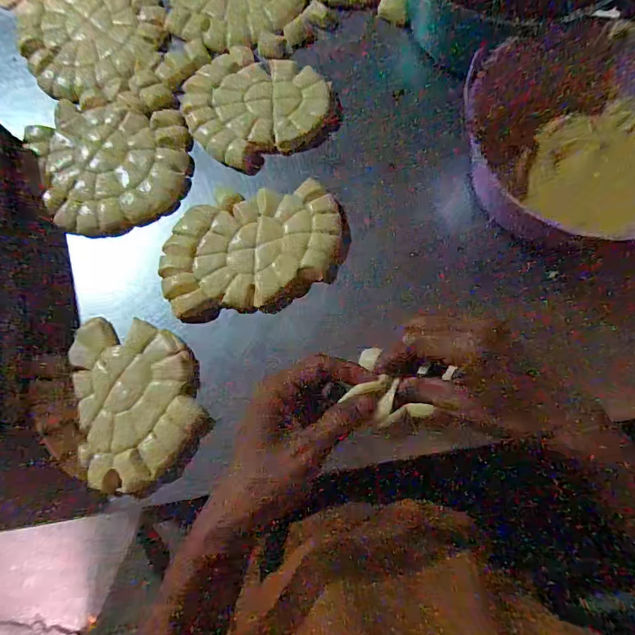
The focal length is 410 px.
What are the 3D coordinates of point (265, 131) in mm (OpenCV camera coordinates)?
(-74, -266, 587)

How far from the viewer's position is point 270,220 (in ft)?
1.821

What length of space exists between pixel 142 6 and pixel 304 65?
276 mm

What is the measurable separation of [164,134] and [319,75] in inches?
9.60

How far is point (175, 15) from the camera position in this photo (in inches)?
24.80

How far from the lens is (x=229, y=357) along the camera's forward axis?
53.4 cm

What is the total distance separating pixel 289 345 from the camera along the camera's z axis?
532mm

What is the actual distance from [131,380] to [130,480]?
120 mm

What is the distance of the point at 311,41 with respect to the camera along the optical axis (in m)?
0.623

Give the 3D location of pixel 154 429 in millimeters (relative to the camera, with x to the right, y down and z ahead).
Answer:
(-201, 138, 505)

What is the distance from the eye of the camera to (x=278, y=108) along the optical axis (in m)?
0.593

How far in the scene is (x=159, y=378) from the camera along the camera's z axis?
51.8 centimetres

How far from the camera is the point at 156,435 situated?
0.504 m

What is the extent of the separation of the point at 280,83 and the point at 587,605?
66.5 centimetres

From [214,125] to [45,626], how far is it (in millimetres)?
1579

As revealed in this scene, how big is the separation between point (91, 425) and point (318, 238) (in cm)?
37.2

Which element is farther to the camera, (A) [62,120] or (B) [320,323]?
(A) [62,120]

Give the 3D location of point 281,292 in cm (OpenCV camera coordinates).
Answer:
(-4.7, -3.4, 54.4)

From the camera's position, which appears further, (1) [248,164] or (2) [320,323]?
(1) [248,164]

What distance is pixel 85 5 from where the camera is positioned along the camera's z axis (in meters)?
0.640
